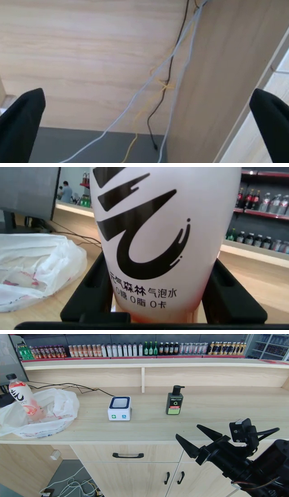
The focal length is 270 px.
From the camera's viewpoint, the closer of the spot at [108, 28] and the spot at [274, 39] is the spot at [274, 39].
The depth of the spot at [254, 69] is 0.446m.
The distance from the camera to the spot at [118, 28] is 0.840m.
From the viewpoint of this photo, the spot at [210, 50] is 0.678m away.
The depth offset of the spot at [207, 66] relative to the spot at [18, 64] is -0.237m.
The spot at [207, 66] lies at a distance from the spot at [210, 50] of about 0.039m.
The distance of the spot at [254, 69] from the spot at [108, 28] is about 0.505m.
